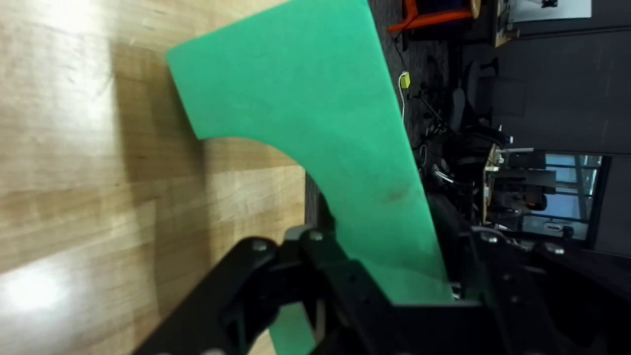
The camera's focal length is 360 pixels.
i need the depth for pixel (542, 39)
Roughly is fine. 158 inches
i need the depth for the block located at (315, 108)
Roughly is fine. 5 inches
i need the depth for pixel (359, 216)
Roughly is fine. 6 inches
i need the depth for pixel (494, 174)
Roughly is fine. 177 inches
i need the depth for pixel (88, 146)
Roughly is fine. 5 inches
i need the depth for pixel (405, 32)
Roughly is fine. 139 inches
